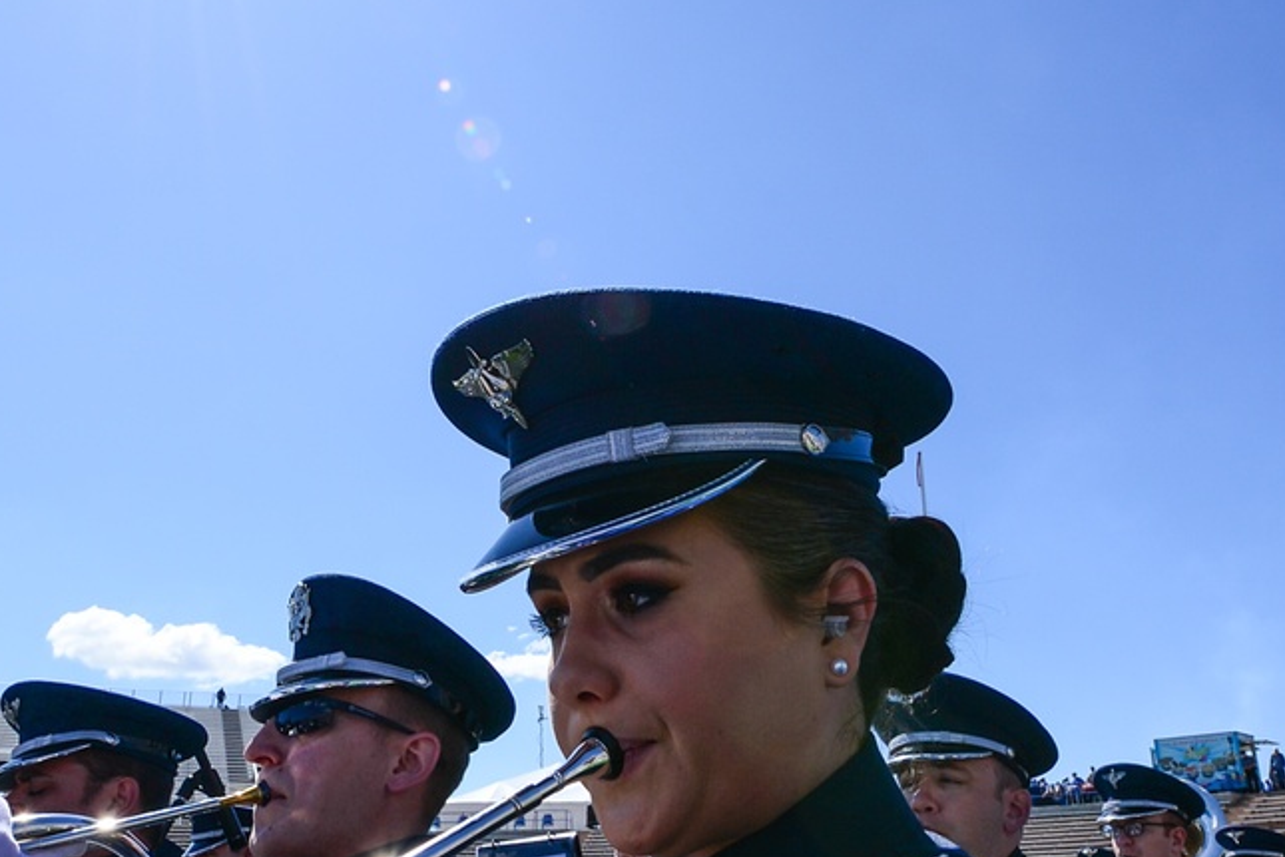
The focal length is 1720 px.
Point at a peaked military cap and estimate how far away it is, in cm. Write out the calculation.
Location: (670, 407)
Edge pixels: (455, 425), (947, 377)
Apparent size = √((947 − 455)² + (425 − 377)²) = 494 px
Physical size ≈ 30.5 cm
Depth = focal length × physical size ÷ apparent size = 1720 × 30.5 ÷ 494 = 106.2 cm
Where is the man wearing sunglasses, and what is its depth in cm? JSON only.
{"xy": [335, 820], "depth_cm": 195.0}
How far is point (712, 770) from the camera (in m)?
0.96
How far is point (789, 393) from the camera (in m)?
1.04
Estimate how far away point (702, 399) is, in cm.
103.8
